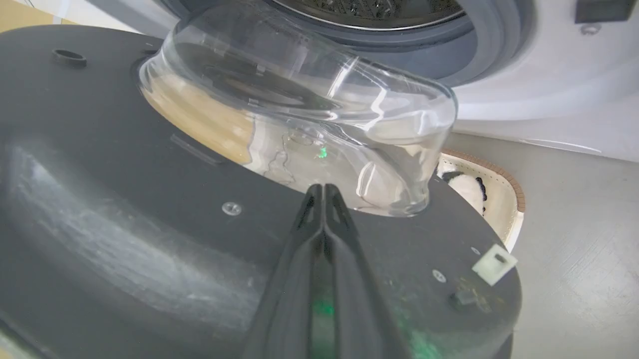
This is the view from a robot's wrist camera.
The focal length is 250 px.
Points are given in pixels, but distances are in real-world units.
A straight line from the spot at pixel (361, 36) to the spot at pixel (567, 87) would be 27.7 cm long.
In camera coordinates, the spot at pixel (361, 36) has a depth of 38.5 cm.
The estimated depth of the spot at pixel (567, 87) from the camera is 19.8 cm.
